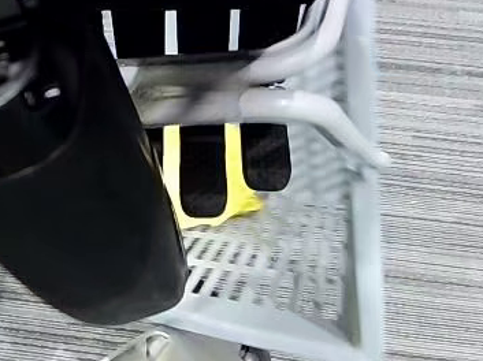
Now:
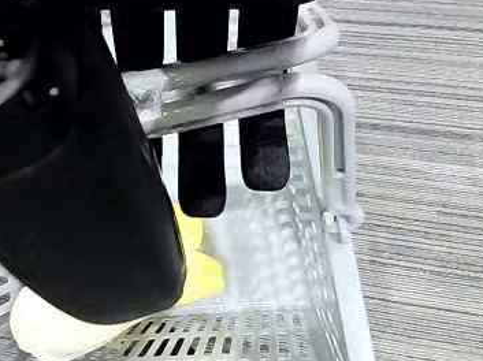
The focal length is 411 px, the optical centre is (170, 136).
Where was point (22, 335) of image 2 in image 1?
hidden
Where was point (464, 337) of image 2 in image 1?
[438, 238]
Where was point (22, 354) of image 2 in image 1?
hidden
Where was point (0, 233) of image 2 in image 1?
on the gripper
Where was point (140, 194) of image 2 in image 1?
on the gripper
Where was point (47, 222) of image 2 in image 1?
on the gripper
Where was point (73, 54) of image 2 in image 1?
on the gripper
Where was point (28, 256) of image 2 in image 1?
on the gripper
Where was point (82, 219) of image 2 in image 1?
on the gripper
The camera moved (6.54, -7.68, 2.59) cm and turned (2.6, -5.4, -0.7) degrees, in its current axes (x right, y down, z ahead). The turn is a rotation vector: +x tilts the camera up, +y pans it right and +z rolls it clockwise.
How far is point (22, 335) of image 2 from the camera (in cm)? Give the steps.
Match in image 1: hidden, so can't triangulate
Estimated depth ≈ 30.4 cm
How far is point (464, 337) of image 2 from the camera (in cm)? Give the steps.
Match in image 1: (438, 238)
Lens distortion: small
Corrected for the turn = (438, 238) rotated by (-2.6, 5.4, 0.7) degrees = (500, 270)
Parallax in y = 270 - 337 = -67 px
Pixels from centre = 270 - 136 = 134 px
Depth = (focal length × move down - pixels from centre × move ahead) / parallax = (411 × (-7.68) - 134 × 2.59) / (-67) = (-3156.48 - 347.06) / (-67) = -3503.54 / (-67) = 52.3 cm
